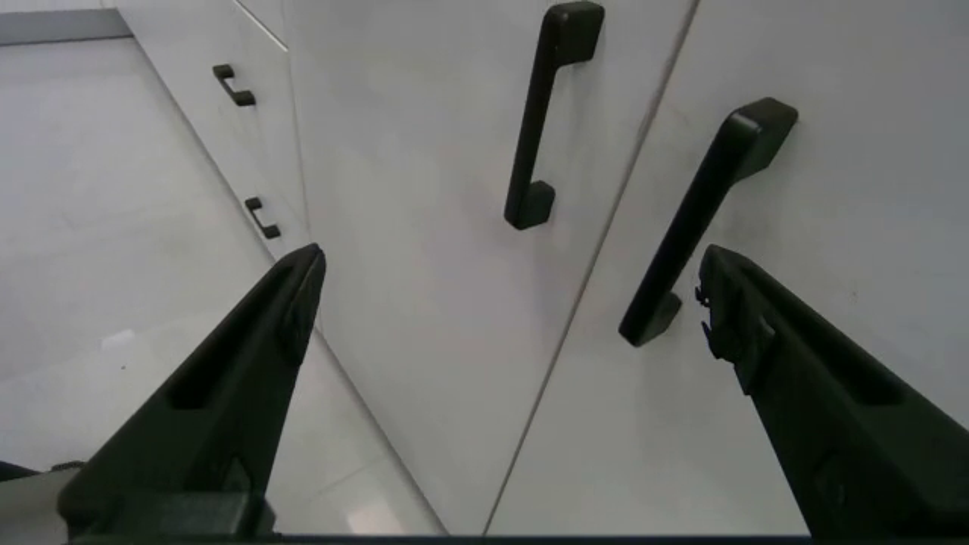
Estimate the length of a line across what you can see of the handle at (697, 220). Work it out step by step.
True size ≈ 9.1 cm
Edges: (625, 336), (773, 100)
Size in the image = √((773 − 625)² + (336 − 100)²) = 279 px
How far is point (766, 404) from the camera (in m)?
0.09
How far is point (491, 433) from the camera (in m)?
0.37
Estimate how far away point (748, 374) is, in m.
0.10
